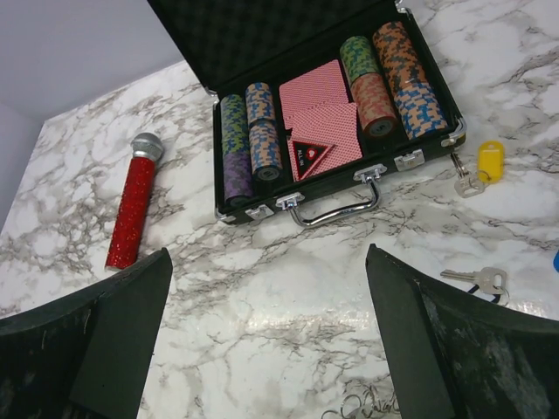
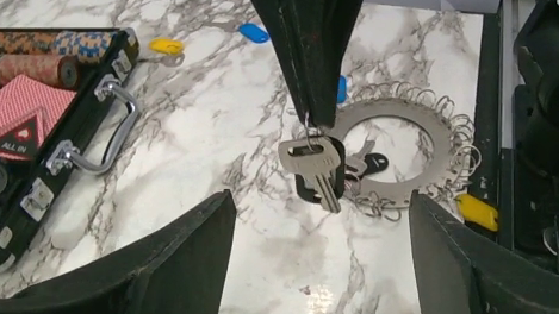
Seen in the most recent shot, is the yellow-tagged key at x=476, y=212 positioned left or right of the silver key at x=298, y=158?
Right.
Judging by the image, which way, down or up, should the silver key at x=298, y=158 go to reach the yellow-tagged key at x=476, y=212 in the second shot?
Down.
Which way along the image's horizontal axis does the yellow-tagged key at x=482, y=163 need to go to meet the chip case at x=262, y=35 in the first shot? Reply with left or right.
Left.
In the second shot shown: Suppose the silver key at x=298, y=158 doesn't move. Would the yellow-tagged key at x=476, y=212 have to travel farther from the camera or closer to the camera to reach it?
Closer.
